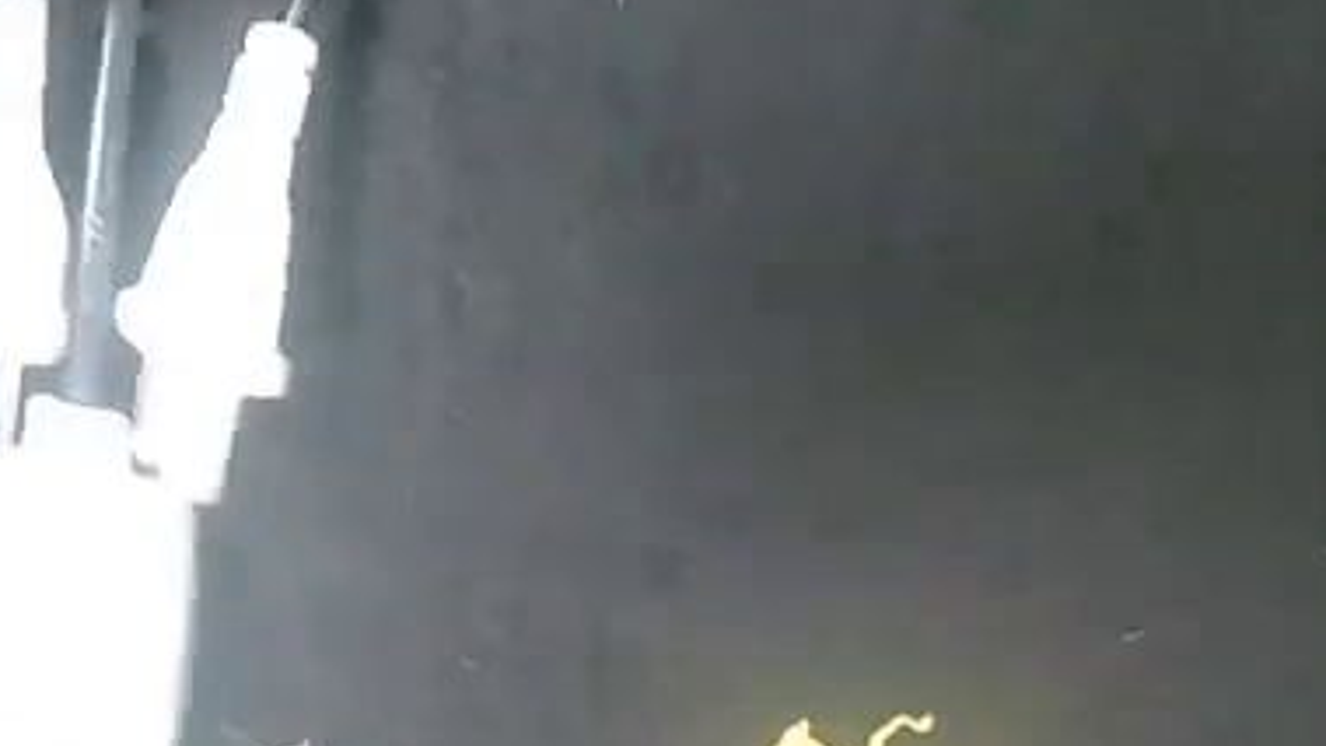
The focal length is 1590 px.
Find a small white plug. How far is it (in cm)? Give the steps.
Pixel: (204, 302)
Endpoints: (186, 494), (225, 93)
Span in pixels = sqrt((225 - 186)^2 + (494 - 93)^2) = 403 px
Real span: about 4.8 cm
Distance = focal length * real span / span in pixels = 1590 * 4.8 / 403 = 18.9 cm
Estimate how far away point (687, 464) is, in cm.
19.6
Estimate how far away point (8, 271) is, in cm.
18.3
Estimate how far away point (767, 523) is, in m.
0.20
